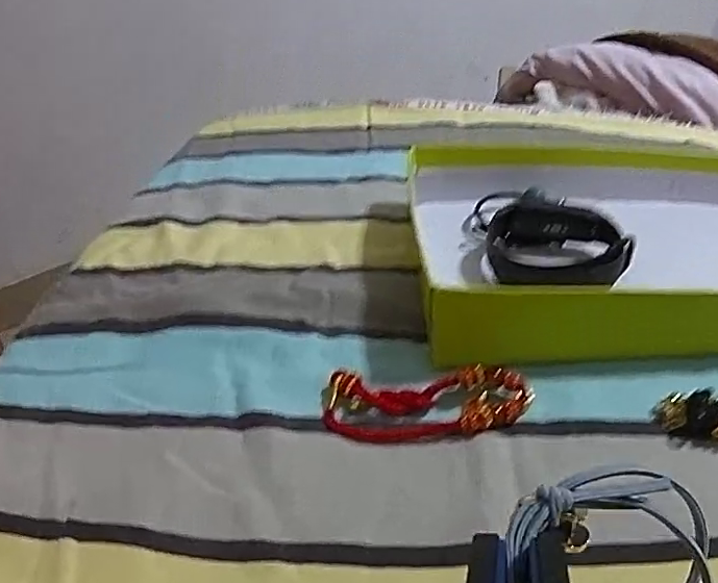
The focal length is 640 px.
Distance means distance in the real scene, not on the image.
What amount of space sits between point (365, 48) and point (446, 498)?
127.4 cm

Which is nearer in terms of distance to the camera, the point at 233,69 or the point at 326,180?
the point at 326,180

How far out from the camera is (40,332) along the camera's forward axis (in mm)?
273

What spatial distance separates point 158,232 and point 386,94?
3.718 feet

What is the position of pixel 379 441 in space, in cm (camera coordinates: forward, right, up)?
(20.6, 0.6, -4.9)

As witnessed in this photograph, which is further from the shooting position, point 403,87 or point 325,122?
point 403,87

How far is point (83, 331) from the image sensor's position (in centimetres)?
26.8

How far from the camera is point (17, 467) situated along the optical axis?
0.20 m

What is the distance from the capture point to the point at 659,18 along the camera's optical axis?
1563 mm

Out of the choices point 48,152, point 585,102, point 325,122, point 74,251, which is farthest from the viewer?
point 74,251

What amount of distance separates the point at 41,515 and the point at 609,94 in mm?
722

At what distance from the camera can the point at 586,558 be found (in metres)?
0.16

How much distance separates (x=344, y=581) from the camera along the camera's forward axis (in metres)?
0.16

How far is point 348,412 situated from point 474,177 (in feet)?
0.58

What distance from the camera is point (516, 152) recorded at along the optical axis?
34.1 centimetres

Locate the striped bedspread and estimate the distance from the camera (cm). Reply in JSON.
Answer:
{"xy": [211, 566], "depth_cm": 16.8}

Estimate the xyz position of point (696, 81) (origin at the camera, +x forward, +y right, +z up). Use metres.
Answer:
(0.635, 0.368, 0.256)

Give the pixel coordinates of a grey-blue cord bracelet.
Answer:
(627, 535)

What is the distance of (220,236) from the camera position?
13.16 inches
